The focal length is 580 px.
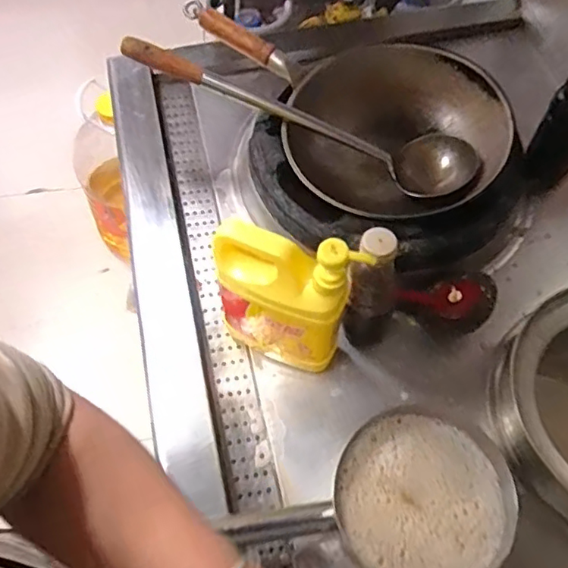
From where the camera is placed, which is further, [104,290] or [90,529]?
[104,290]

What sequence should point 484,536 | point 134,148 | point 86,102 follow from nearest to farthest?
1. point 484,536
2. point 134,148
3. point 86,102

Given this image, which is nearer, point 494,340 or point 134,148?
point 494,340

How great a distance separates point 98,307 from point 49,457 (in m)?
1.34

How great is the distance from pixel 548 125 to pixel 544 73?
0.28m

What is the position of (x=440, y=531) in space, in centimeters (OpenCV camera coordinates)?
(16.4, 26.0, 61.0)

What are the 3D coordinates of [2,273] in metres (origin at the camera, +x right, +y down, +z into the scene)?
(-0.788, -0.030, 1.623)

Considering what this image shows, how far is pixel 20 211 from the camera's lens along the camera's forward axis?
1.70 meters

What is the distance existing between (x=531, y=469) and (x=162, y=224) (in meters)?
0.58

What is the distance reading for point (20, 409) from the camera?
0.32 metres

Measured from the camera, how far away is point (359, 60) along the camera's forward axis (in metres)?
0.88

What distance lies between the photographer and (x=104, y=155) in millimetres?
1508

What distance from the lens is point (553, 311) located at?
2.435 feet

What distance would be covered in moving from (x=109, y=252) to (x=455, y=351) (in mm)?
1185

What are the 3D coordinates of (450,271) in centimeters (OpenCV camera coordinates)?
(22.9, -1.7, 79.6)

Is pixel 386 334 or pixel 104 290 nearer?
pixel 386 334

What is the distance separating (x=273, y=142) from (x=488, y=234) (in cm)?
32.1

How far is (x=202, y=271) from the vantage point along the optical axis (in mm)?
822

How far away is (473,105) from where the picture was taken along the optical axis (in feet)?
2.87

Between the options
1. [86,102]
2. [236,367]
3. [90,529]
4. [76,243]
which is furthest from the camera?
[76,243]

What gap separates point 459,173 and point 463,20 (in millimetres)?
431

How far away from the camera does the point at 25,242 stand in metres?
1.68

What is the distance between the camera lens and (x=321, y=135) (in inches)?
32.91
